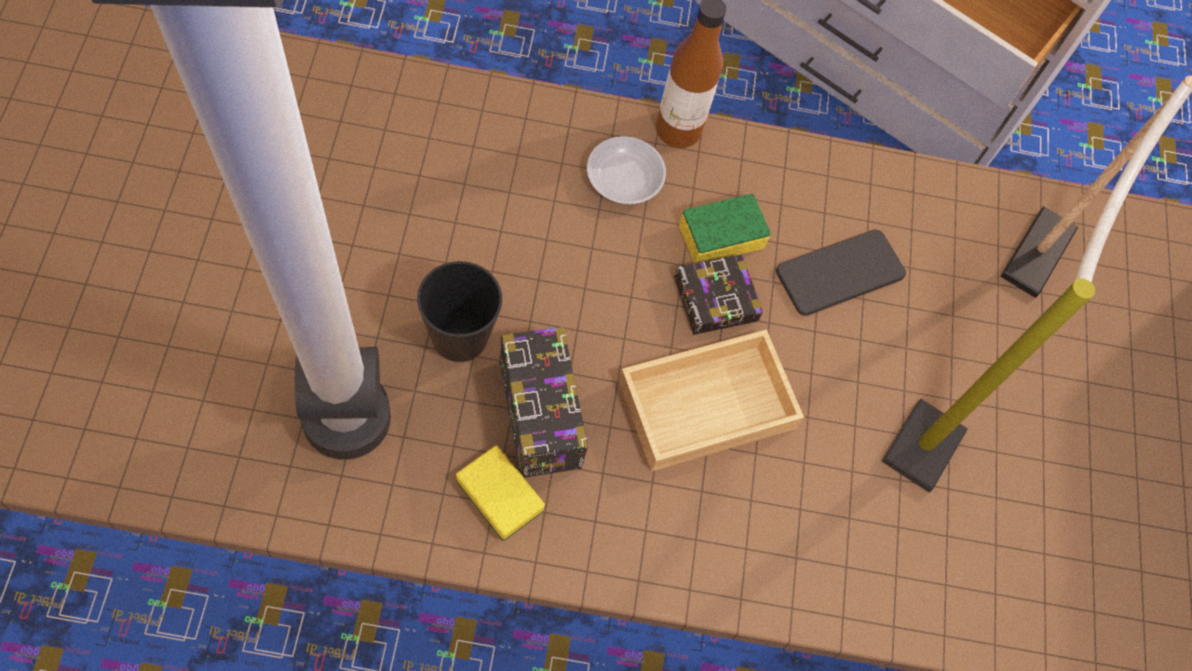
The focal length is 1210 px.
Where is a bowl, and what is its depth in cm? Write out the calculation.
Position in the image: (626, 170)
Edge pixels: (588, 170), (665, 170)
Size in the image = 665 - 588 = 77 px
True size ≈ 9.6 cm
Distance from the camera = focal length × true size / size in the image = 1210 × 9.6 / 77 = 150.9 cm
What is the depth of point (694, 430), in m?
1.363
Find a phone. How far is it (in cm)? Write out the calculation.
Position in the image: (840, 272)
Edge pixels: (831, 245), (850, 298)
Size in the image = √((850 - 831)² + (298 - 245)²) = 56 px
True size ≈ 7.2 cm
Distance from the camera = focal length × true size / size in the image = 1210 × 7.2 / 56 = 155.6 cm
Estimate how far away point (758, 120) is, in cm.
263.9
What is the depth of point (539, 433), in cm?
126.6
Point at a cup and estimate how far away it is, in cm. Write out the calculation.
Position in the image: (459, 308)
Edge pixels: (445, 263), (481, 352)
Size in the image = √((481 - 445)² + (352 - 263)²) = 96 px
True size ≈ 10.5 cm
Distance from the camera = focal length × true size / size in the image = 1210 × 10.5 / 96 = 132.3 cm
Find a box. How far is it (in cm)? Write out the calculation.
Position in the image: (542, 402)
Edge pixels: (530, 331), (555, 472)
Size in the image = √((555 - 530)² + (472 - 331)²) = 143 px
True size ≈ 15.4 cm
Distance from the camera = focal length × true size / size in the image = 1210 × 15.4 / 143 = 130.3 cm
